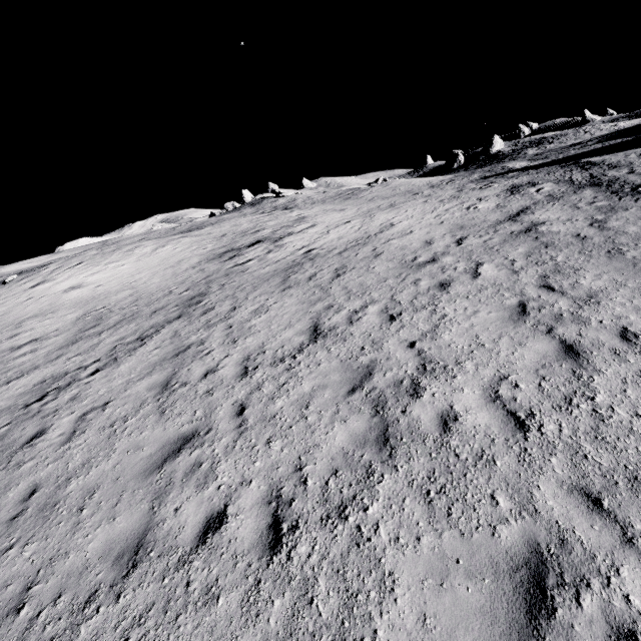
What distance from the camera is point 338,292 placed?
35.9ft

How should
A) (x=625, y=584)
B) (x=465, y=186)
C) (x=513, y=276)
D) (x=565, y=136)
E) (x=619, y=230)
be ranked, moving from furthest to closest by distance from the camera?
(x=565, y=136) > (x=465, y=186) > (x=619, y=230) > (x=513, y=276) > (x=625, y=584)

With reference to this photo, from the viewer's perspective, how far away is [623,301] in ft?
23.7

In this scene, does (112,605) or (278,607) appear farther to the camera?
(112,605)

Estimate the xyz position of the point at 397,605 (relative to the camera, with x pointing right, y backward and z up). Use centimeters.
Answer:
(85, -356, -316)

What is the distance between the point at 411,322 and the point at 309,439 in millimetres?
4206

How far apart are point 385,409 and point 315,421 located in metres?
1.33

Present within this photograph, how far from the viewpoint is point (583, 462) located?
14.6 feet

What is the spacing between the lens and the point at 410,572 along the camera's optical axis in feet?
12.4

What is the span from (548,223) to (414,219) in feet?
20.7

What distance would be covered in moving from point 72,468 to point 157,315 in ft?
22.8

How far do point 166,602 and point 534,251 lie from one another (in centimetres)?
1231

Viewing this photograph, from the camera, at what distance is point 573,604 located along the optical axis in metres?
3.26

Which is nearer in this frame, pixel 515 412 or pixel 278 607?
pixel 278 607

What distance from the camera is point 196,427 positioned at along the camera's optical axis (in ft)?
21.9

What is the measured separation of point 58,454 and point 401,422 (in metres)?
7.26

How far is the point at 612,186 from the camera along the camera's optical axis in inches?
570

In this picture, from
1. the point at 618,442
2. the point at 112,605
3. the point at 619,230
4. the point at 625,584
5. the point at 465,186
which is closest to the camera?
the point at 625,584

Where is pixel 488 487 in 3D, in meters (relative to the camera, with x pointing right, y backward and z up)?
(2.31, -4.42, -2.30)

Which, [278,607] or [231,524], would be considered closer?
[278,607]

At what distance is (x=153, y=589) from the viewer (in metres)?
4.21

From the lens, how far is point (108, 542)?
193 inches

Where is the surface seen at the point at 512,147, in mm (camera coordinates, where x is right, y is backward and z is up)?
(34448, -57562, 31030)
